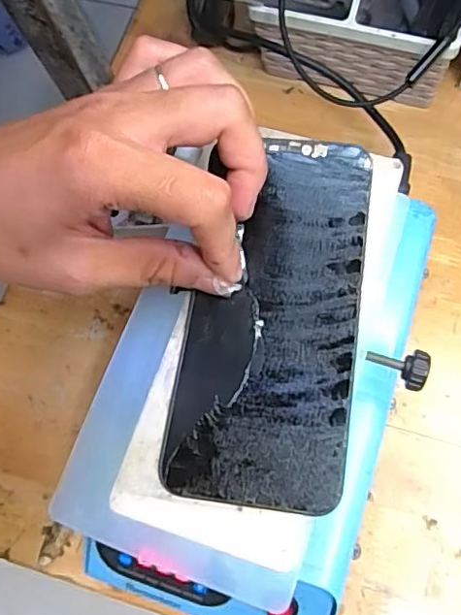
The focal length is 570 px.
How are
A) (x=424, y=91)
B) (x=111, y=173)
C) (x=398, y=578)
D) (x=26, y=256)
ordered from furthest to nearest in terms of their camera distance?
(x=424, y=91) > (x=398, y=578) > (x=26, y=256) > (x=111, y=173)

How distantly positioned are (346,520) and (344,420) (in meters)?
0.074

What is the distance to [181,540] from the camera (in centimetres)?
24.1

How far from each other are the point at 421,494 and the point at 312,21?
0.315 meters

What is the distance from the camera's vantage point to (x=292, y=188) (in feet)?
0.829

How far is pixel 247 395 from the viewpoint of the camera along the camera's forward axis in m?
0.246

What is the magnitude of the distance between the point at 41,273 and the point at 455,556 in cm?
28.5

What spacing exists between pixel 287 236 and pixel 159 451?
0.353ft

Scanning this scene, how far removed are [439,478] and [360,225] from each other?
0.634 feet

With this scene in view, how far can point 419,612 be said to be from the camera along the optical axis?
1.108ft

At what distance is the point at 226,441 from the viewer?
0.243 metres

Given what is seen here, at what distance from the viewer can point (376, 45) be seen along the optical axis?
14.42 inches

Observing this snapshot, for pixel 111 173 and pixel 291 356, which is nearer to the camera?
pixel 111 173

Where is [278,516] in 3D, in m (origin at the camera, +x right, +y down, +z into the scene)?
(0.020, 0.083, 0.237)

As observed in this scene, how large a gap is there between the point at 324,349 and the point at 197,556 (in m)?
0.096

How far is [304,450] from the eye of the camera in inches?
9.29

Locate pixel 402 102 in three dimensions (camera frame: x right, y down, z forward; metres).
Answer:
(0.134, -0.160, 0.421)

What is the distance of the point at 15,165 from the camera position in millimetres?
215

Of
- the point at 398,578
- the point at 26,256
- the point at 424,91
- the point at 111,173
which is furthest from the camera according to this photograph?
the point at 424,91

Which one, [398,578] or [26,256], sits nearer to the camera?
[26,256]

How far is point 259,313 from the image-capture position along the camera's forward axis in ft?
0.831

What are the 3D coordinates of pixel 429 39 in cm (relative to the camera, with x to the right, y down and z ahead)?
(12.9, -17.4, 34.5)

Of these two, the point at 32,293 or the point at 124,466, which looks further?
the point at 32,293
